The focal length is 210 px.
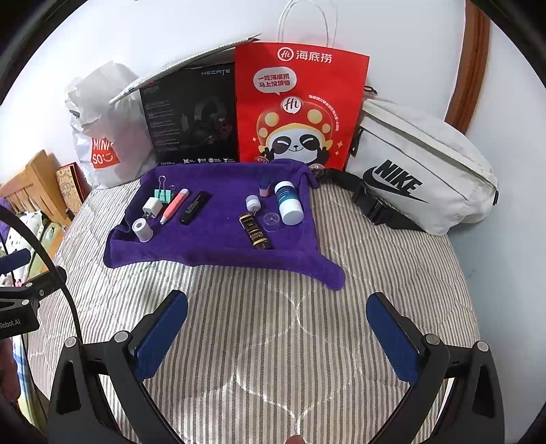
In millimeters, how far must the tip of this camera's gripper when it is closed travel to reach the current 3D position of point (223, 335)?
158

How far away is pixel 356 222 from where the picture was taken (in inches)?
14.38

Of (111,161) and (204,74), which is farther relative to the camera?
(111,161)

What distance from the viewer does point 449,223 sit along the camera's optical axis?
313 millimetres

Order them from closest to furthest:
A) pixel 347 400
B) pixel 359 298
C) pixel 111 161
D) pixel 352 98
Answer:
pixel 347 400
pixel 359 298
pixel 352 98
pixel 111 161

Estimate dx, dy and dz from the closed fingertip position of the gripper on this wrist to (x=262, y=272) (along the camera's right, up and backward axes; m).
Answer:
(-0.023, -0.021, -0.166)

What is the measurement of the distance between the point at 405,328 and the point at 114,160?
528 millimetres

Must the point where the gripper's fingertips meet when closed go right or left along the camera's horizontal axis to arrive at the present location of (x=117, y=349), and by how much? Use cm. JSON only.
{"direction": "left", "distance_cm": 6.2}

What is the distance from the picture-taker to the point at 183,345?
0.221 meters

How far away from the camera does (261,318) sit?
0.254 meters

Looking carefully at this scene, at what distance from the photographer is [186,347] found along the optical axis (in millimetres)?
221

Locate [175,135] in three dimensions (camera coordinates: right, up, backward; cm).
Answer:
(-22.2, 20.9, -38.3)

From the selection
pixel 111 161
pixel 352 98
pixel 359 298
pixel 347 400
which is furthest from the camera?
pixel 111 161

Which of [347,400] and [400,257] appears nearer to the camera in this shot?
[347,400]

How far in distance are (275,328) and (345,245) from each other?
0.563 ft

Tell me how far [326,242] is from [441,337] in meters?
0.259

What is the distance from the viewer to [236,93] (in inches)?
12.18

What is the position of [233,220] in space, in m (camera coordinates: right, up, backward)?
(-0.074, 0.020, -0.349)

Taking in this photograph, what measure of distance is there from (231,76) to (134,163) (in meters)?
0.295

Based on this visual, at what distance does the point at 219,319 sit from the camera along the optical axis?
249 mm

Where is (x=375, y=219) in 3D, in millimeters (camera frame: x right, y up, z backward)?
(181, 22, -356)

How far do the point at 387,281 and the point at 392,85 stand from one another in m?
0.431

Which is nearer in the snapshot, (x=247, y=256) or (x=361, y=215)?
(x=247, y=256)

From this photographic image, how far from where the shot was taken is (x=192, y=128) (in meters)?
0.375

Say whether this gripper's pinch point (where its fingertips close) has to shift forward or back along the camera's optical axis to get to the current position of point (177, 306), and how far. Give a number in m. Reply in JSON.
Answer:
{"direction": "back", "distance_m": 0.036}

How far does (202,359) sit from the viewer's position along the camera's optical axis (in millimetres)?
213

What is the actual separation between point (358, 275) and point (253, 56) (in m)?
0.392
